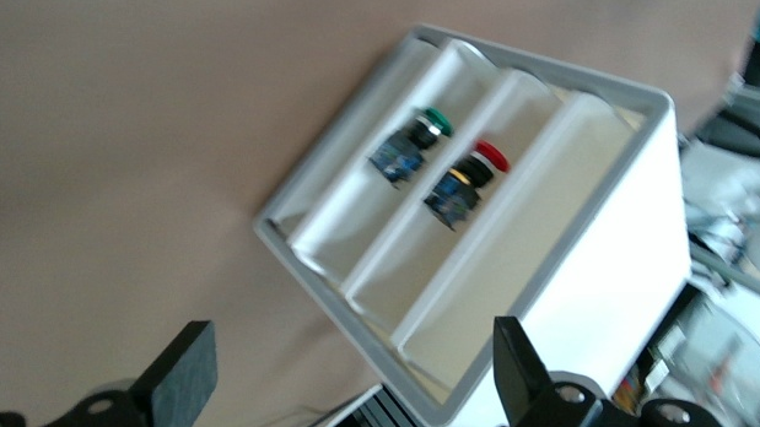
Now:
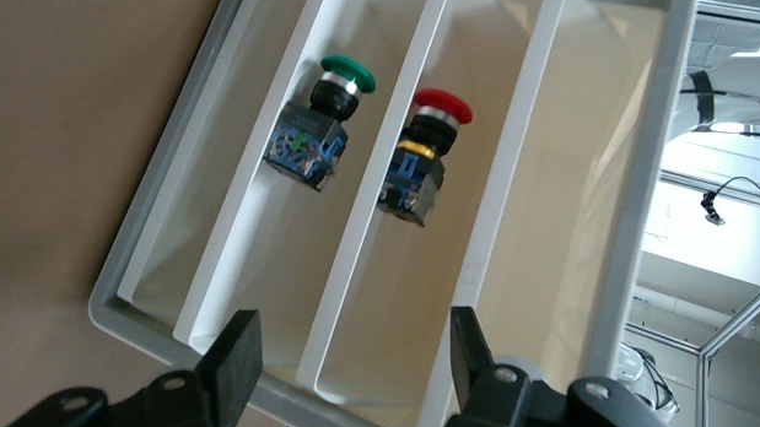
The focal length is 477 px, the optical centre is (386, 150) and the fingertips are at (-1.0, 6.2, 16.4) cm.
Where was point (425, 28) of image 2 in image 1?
[487, 103]
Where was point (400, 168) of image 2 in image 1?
[444, 185]
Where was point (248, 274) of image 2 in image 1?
[344, 229]
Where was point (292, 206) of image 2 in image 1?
[381, 196]
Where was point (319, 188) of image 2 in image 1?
[398, 187]
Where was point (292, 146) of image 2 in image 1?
[385, 155]
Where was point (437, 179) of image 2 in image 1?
[469, 201]
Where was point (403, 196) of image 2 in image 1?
[438, 202]
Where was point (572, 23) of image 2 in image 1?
[589, 117]
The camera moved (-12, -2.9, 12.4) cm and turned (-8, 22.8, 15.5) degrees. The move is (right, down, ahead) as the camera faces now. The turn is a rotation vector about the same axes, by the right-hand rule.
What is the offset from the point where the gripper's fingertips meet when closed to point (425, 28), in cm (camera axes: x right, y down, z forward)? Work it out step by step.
Same point in image 1: (487, 103)
Lens distortion: small
With the camera's turn undone = (487, 103) rotated by (8, -22.8, -15.5) degrees = (271, 34)
Shift in x = 271 − 425 = -154 px
Pixels from centre = 271 − 386 = -115 px
Depth = (focal length × move right − pixels from centre × move ahead) / shift = (477 × (-12) − (-115) × 12.4) / (-154) = (-5724 − (-1426)) / (-154) = -4298 / (-154) = 27.9 cm
Right of the camera = (x − centre x) × depth / focal length = (425 − 386) × 27.9 / 477 = 2.3 cm
Down from the camera = (y − centre y) × depth / focal length = (28 − 150) × 27.9 / 477 = -7.1 cm
From the fingertips = (right, down, depth) − fingertips = (2.3, -7.1, 27.9) − (-1.0, 6.2, 16.4) = (3.3, -13.3, 11.5) cm
Between the fingers? no
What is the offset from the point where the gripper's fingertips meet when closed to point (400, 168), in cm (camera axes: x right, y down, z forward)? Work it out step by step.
Same point in image 1: (444, 185)
Lens distortion: small
With the camera's turn undone = (444, 185) rotated by (8, -22.8, -15.5) degrees = (251, 127)
Shift in x = 251 − 400 = -149 px
Pixels from centre = 251 − 386 = -135 px
Depth = (focal length × move right − pixels from centre × move ahead) / shift = (477 × (-12) − (-135) × 12.4) / (-149) = (-5724 − (-1674)) / (-149) = -4050 / (-149) = 27.2 cm
Right of the camera = (x − centre x) × depth / focal length = (400 − 386) × 27.2 / 477 = 0.8 cm
Down from the camera = (y − centre y) × depth / focal length = (168 − 150) × 27.2 / 477 = 1.0 cm
From the fingertips = (right, down, depth) − fingertips = (0.8, 1.0, 27.2) − (-1.0, 6.2, 16.4) = (1.8, -5.2, 10.8) cm
Between the fingers? no
